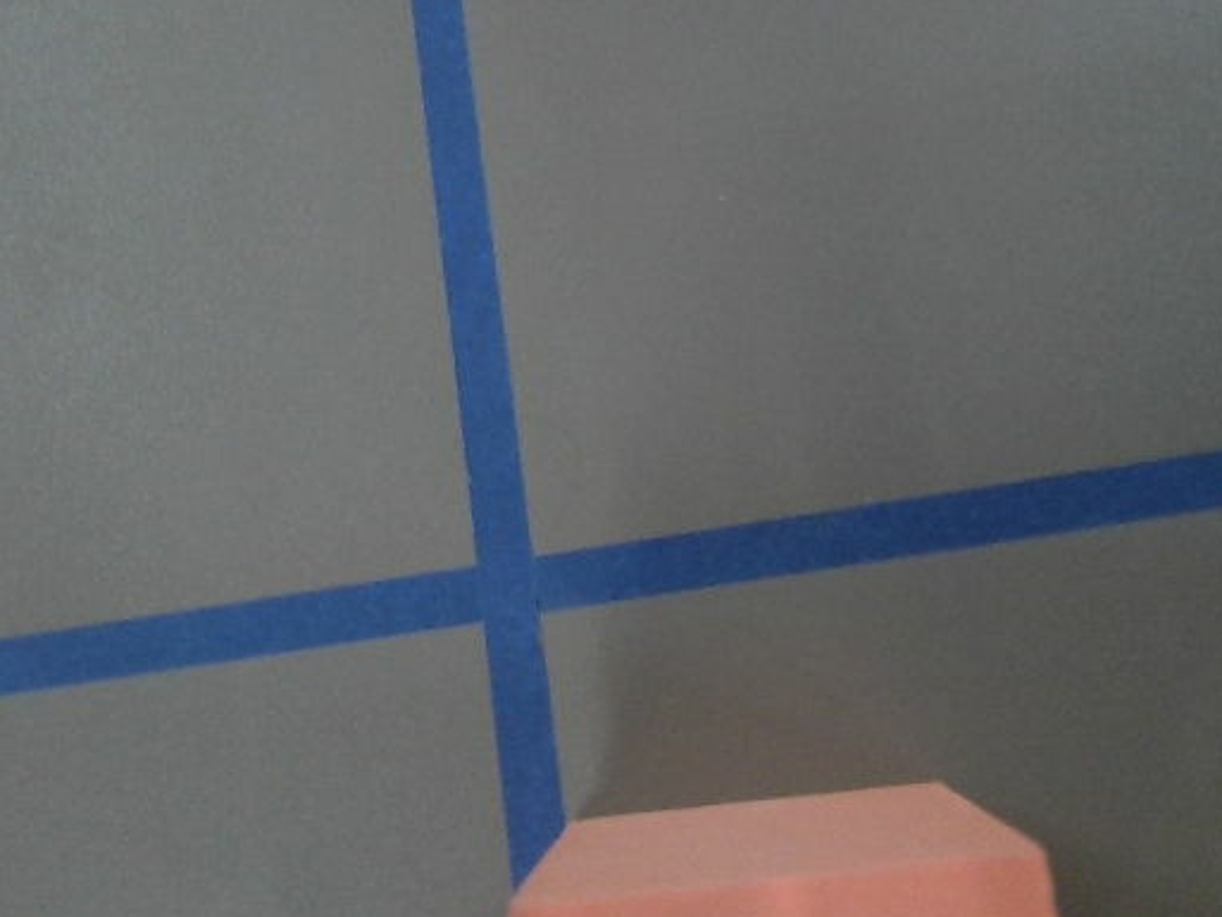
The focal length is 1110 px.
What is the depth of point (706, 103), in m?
0.214
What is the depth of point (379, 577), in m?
0.199
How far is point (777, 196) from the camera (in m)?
0.209
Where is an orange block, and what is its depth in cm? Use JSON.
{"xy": [877, 865], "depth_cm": 13.0}
